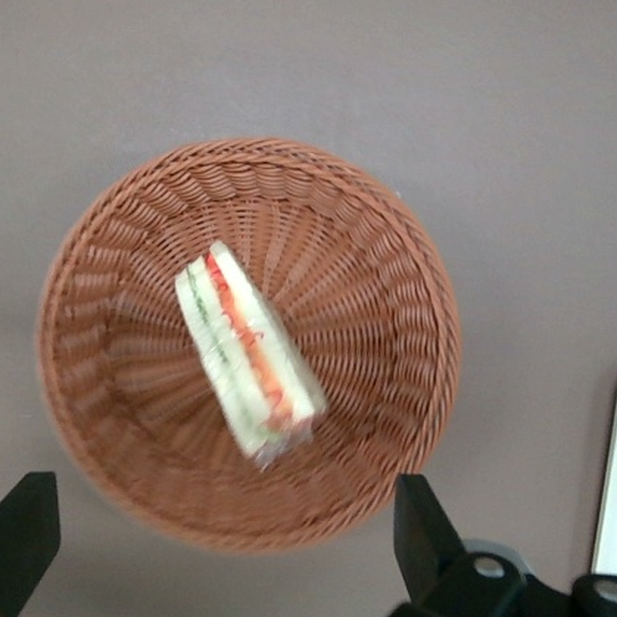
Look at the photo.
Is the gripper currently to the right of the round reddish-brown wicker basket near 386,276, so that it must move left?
No.
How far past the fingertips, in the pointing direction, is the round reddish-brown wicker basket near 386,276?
26.5 cm.
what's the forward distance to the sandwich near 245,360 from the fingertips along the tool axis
18.1 cm.
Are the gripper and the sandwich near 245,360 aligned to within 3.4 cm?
Yes.
